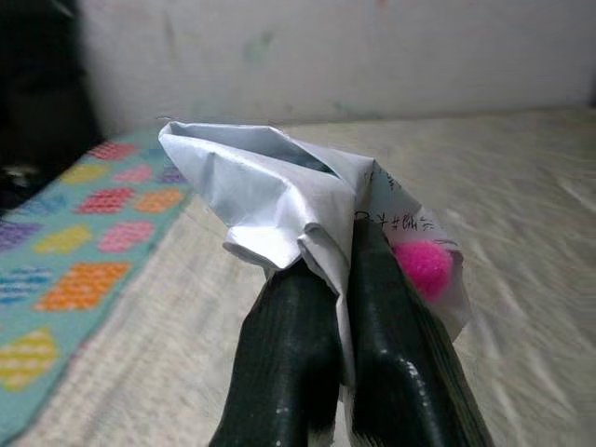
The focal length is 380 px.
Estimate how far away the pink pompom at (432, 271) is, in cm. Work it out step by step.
True span ≈ 1.6 cm
Endpoints: (412, 242), (444, 288)
Span in pixels = √((444 - 412)² + (288 - 242)²) = 56 px
Depth = focal length × true span / span in pixels = 380 × 1.6 / 56 = 10.9 cm
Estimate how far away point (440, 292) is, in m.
0.110
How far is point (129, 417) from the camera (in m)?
0.475
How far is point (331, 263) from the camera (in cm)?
6.5
